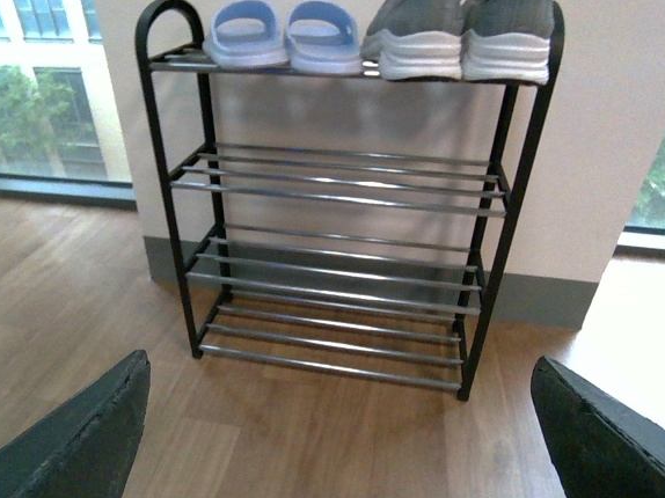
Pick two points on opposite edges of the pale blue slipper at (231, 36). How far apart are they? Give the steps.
Physical span ≈ 9.1 cm
Edge pixels: (204, 41), (278, 29)
Span in pixels = √((278 - 204)² + (41 - 29)²) = 75 px
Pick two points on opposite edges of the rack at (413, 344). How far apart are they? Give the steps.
Physical span ≈ 49.0 cm
Edge pixels: (162, 196), (521, 202)
Span in pixels = √((521 - 162)² + (202 - 196)²) = 359 px
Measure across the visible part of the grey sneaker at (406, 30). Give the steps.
Physical span ≈ 9.9 cm
Edge pixels: (367, 30), (461, 30)
Span in pixels = 461 - 367 = 94 px
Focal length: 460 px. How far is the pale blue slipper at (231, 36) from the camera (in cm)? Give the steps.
Distance from the camera = focal length · physical span / span in pixels = 460 · 9.1 / 75 = 55.8 cm
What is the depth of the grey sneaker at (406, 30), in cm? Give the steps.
Distance from the camera = focal length · physical span / span in pixels = 460 · 9.9 / 94 = 48.4 cm
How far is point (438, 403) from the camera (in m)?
0.735
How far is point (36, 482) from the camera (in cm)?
6.3
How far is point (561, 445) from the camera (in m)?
0.087
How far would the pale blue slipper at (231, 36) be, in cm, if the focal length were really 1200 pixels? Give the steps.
Distance from the camera = focal length · physical span / span in pixels = 1200 · 9.1 / 75 = 145.6 cm
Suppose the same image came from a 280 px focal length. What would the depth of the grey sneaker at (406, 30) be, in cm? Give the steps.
Distance from the camera = focal length · physical span / span in pixels = 280 · 9.9 / 94 = 29.5 cm
